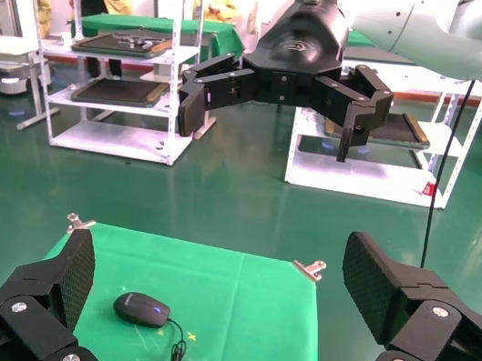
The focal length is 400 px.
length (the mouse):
0.101 m
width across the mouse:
0.055 m
